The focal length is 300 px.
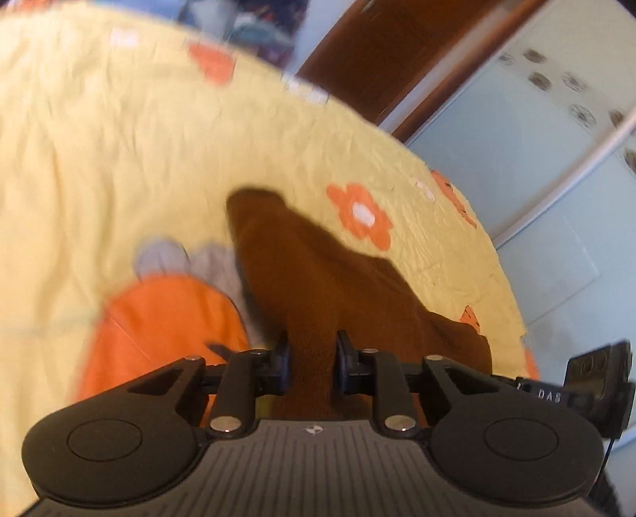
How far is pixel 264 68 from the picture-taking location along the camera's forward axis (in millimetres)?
471

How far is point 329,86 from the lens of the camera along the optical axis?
212.6 centimetres

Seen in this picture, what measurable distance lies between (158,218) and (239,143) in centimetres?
14.5

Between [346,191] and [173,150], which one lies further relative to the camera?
[346,191]

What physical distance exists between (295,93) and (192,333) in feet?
1.539

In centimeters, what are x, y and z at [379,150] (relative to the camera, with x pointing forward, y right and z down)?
(53.6, 12.8, -22.1)

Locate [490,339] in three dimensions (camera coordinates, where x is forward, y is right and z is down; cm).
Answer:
(39.5, 27.6, 11.6)

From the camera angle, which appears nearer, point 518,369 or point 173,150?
point 173,150

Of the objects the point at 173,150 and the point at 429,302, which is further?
the point at 429,302

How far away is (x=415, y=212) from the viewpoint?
468mm

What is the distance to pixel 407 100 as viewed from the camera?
220.3 centimetres

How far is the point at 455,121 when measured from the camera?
1153 millimetres

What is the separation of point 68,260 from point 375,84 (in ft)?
8.625

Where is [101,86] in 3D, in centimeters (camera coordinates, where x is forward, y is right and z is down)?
(20.9, -22.1, -18.7)

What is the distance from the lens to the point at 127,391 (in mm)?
66

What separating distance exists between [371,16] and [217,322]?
2.463 m

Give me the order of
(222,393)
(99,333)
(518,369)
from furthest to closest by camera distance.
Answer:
(518,369)
(99,333)
(222,393)

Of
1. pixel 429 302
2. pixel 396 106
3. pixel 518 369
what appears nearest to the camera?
pixel 429 302

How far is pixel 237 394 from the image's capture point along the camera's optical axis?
2.86 inches

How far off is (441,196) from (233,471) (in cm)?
68.3

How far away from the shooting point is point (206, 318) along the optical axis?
6.70 inches

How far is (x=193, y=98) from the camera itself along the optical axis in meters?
0.290

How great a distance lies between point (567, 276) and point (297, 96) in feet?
2.841
